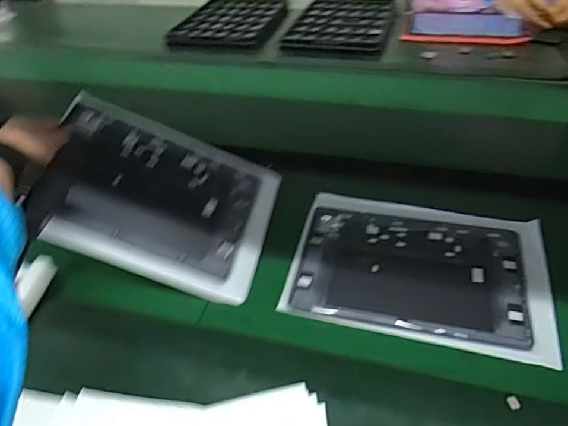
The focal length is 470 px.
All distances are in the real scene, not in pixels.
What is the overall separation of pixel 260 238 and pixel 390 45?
675mm

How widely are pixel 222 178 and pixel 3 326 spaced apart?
0.382 meters

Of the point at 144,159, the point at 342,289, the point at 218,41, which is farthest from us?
the point at 218,41

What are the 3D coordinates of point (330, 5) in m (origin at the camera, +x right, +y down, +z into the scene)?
(0.124, -0.556, 1.246)

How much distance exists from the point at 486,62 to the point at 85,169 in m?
0.838

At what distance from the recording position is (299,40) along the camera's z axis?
1.070 m

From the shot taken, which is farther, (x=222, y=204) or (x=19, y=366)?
(x=222, y=204)

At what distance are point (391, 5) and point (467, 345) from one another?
103.7 cm

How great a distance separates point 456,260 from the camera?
57.0cm

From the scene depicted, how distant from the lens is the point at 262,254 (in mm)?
586

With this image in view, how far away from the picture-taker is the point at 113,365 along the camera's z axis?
479 millimetres

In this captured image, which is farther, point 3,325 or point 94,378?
point 94,378

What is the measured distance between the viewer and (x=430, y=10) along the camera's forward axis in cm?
122.9

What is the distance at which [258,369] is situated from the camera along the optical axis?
1.541 ft

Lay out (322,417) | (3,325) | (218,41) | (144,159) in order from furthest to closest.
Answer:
(218,41) > (144,159) > (322,417) > (3,325)

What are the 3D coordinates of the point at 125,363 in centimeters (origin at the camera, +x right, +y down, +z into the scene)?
(-16.4, 15.6, 48.1)

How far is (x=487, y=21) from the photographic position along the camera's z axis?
111.9 cm

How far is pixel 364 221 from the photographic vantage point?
0.627m

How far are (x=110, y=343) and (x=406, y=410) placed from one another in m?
0.310

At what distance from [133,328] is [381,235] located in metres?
0.322

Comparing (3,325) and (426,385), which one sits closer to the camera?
(3,325)

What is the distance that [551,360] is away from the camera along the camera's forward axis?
461 millimetres

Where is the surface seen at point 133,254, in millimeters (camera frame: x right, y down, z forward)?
(-172, 48, 532)
